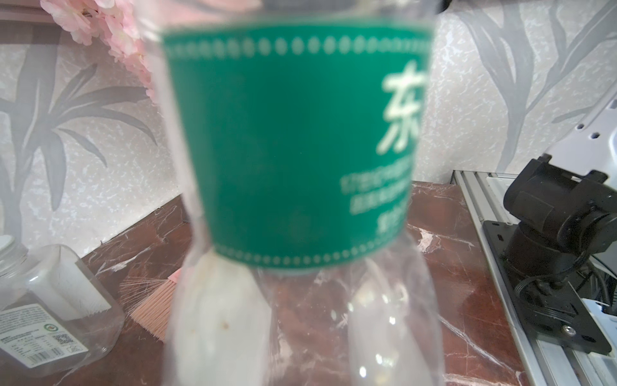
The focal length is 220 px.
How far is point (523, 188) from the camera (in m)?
0.270
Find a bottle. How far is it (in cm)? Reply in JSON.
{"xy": [61, 315], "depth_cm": 23.3}
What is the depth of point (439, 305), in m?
0.293
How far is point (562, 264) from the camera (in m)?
0.267
